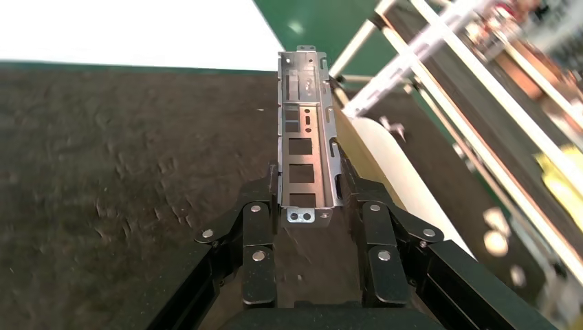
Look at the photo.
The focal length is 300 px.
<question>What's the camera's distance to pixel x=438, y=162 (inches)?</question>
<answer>The camera is 51.2 inches from pixel x=438, y=162.</answer>
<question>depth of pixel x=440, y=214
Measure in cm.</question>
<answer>The depth is 43.9 centimetres.</answer>
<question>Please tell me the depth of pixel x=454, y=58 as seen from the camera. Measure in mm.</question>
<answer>I'd say 865 millimetres.</answer>
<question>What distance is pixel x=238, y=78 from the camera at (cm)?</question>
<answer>31.9 centimetres.</answer>
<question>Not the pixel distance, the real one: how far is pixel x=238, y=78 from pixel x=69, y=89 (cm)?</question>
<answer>Looks like 15.3 centimetres.</answer>
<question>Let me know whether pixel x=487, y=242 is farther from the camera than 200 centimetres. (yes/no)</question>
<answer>no</answer>
